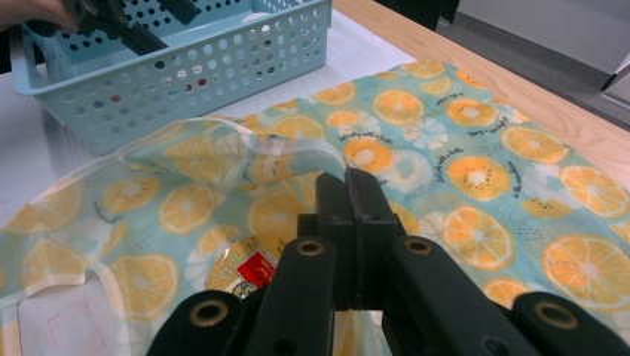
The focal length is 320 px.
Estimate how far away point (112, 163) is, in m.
0.259
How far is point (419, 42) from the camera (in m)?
0.454
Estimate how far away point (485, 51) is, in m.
1.553
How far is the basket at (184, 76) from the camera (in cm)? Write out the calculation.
Physical size ≈ 27.0 cm
Edge pixels: (37, 98), (330, 20)
Apparent size = sqrt((330 - 37)^2 + (98 - 20)^2) = 303 px
Distance = focal length * physical size / apparent size = 320 * 27.0 / 303 = 28.5 cm
